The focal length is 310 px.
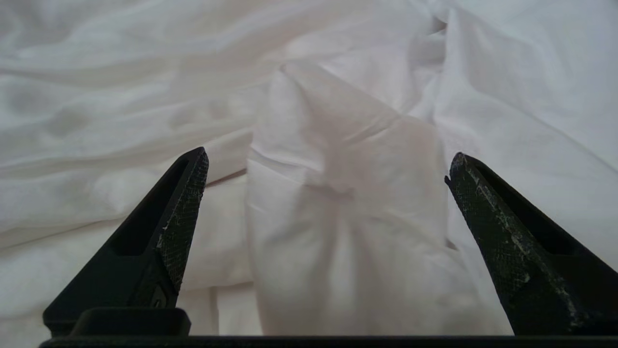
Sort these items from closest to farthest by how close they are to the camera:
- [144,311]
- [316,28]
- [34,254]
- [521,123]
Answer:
[144,311], [34,254], [521,123], [316,28]

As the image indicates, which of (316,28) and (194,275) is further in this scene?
(316,28)

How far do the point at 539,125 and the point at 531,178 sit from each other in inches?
1.29

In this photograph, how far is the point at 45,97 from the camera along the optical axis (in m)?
0.152

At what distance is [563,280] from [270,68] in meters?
0.180

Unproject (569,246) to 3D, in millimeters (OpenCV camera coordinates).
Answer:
(62, 16, 75)

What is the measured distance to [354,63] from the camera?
231 mm

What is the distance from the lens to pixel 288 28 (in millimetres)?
216

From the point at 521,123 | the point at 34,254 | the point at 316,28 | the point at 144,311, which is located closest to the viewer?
the point at 144,311

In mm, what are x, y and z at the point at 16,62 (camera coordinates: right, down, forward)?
(-141, -56, 152)

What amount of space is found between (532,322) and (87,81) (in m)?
0.205

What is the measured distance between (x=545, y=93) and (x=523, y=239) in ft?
0.486

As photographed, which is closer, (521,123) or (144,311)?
(144,311)

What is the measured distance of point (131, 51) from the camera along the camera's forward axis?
174mm

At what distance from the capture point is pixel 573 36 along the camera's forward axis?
183 mm

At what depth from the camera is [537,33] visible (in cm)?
19.5

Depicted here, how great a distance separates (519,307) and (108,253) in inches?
3.86

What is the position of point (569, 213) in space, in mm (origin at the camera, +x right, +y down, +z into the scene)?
(126, 17, 151)

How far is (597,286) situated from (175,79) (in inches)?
7.55

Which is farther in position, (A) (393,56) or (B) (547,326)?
(A) (393,56)

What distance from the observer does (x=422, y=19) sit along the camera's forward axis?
28.1 centimetres

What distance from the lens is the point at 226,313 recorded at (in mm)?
172

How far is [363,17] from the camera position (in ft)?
0.822
